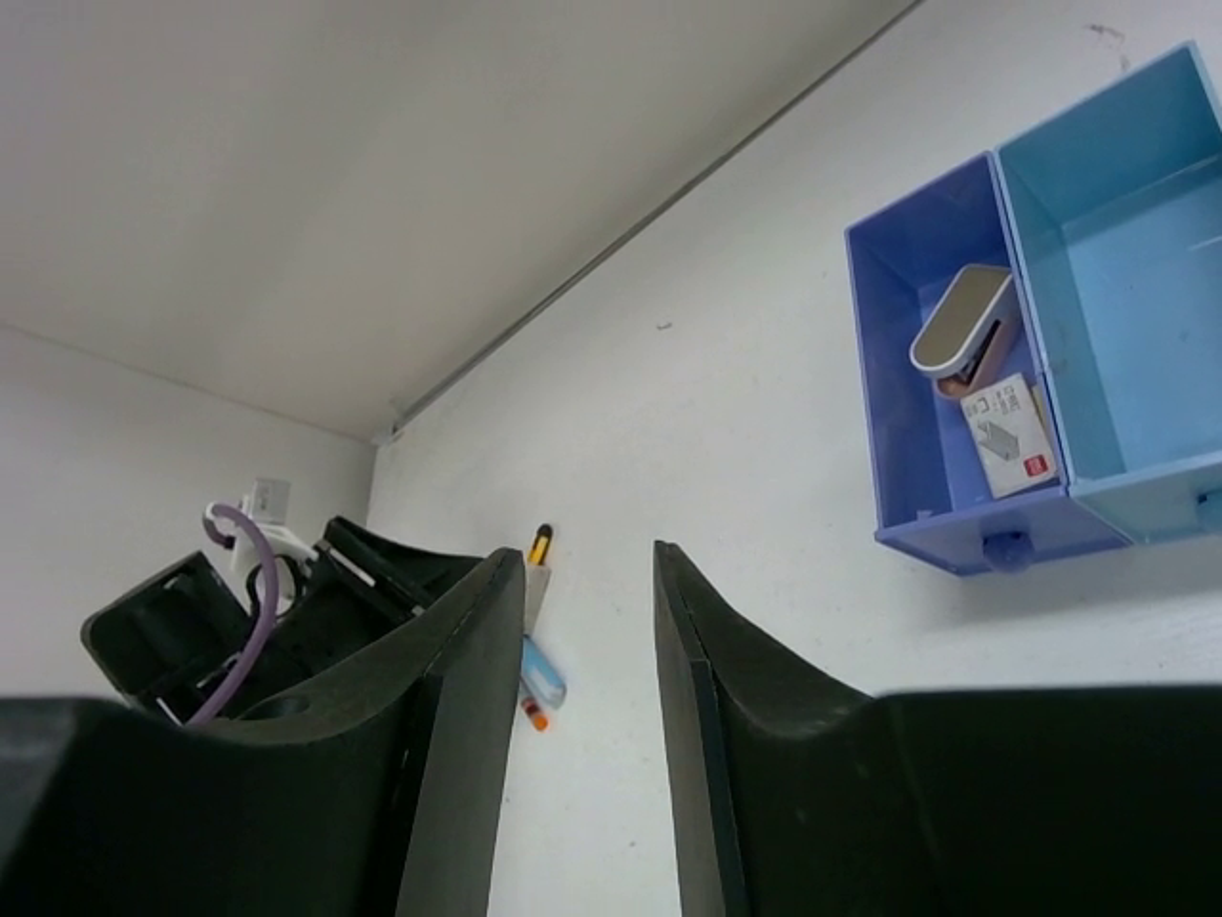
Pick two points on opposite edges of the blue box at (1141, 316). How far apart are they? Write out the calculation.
Actual span ≈ 17.8 cm
Edges: (1100, 93), (1182, 535)
Apparent span = sqrt((1182 - 1100)^2 + (535 - 93)^2) = 450 px
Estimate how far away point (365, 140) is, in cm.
61.5
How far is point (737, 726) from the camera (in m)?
0.061
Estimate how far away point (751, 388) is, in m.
0.495
